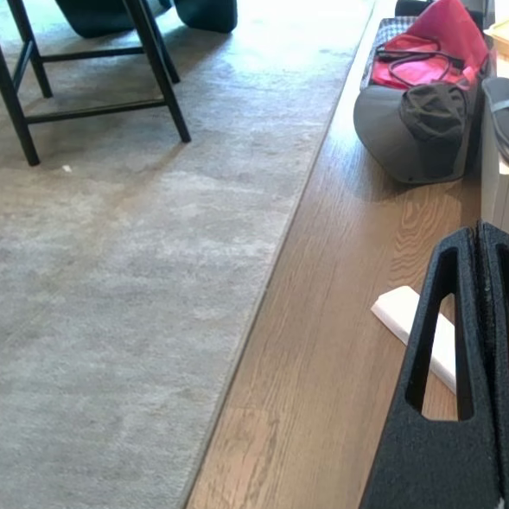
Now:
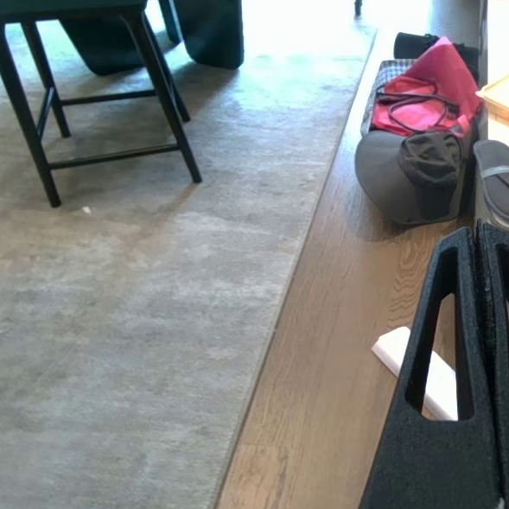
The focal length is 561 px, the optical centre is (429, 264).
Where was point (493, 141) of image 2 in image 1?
[503, 78]
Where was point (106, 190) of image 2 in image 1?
[89, 149]
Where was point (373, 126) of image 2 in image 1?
[373, 81]
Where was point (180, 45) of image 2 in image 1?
[171, 10]
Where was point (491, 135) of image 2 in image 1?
[500, 73]
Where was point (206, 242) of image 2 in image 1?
[194, 201]
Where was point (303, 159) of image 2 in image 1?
[299, 120]
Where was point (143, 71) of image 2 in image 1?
[132, 33]
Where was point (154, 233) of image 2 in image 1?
[138, 192]
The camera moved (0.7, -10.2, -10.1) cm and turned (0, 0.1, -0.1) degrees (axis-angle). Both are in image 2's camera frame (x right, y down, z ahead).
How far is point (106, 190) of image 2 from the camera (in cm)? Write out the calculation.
Same point in image 1: (89, 149)
Lens distortion: small
With the camera's turn undone = (89, 149) rotated by (0, -0.1, 0.1) degrees = (88, 148)
Disparity in y = 148 - 190 = -42 px
Pixels from centre = 148 - 264 = -116 px
Depth = (focal length · move down - pixels from centre · move ahead) / disparity = (561 · (-10.2) - (-116) · (-10.1)) / (-42) = (-5722.2 - 1171.6) / (-42) = -6893.8 / (-42) = 164.1 cm
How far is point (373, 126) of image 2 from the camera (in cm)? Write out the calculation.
Same point in image 1: (373, 81)
Lens distortion: small
With the camera's turn undone = (373, 81) rotated by (0, -0.1, 0.1) degrees = (372, 81)
Disparity in y = 81 - 126 = -45 px
Pixels from centre = 81 - 264 = -183 px
Depth = (focal length · move down - pixels from centre · move ahead) / disparity = (561 · (-10.2) - (-183) · (-10.1)) / (-45) = (-5722.2 - 1848.3) / (-45) = -7570.5 / (-45) = 168.2 cm
